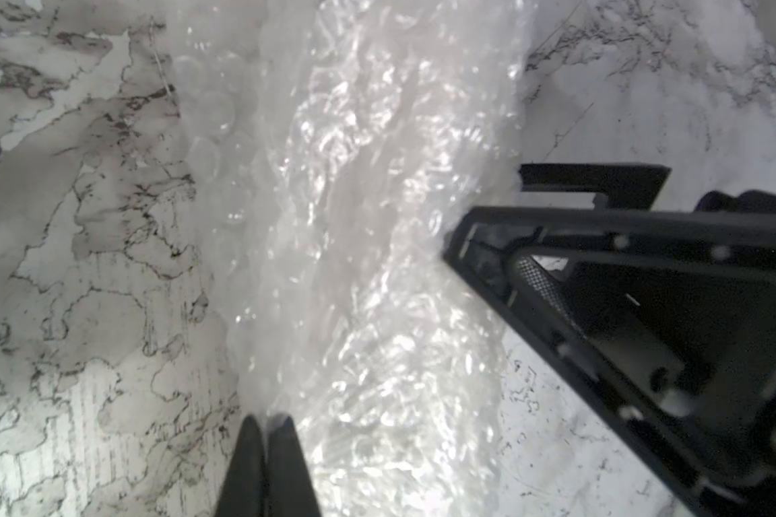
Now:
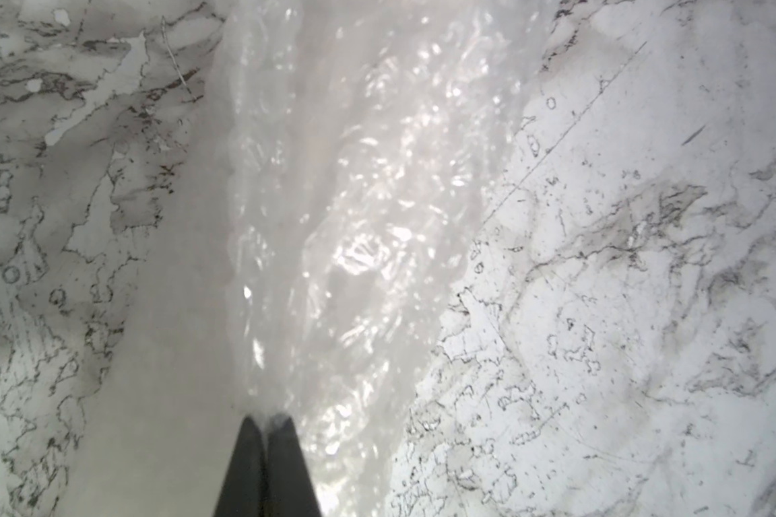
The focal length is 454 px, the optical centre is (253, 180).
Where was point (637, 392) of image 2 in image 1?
[566, 430]
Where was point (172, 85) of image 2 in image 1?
[155, 95]
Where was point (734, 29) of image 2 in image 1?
[658, 100]
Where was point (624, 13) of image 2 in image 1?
[578, 73]
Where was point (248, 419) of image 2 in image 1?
on the gripper
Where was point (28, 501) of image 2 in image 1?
out of view
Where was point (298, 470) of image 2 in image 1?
on the gripper
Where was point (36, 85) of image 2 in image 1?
out of view
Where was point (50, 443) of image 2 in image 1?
out of view
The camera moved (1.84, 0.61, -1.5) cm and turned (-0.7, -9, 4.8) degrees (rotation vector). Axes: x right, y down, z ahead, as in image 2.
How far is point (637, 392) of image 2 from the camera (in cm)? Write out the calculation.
Match in image 1: (566, 430)
Lens distortion: small, but non-square pixels can throw off triangulation
Depth by eye ~ 22.6 cm
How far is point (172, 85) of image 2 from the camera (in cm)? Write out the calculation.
Match in image 1: (155, 95)
Lens distortion: small
With the camera's turn undone = (155, 95) rotated by (0.7, 9, -4.8) degrees = (221, 97)
Parallax in x = 221 - 172 = 49 px
Pixels from centre = 221 - 253 = -32 px
Depth = (focal length * move right - pixels from centre * move ahead) / parallax = (454 * 1.84 - (-32) * (-1.5)) / 49 = (835.36 - 48) / 49 = 787.36 / 49 = 16.1 cm
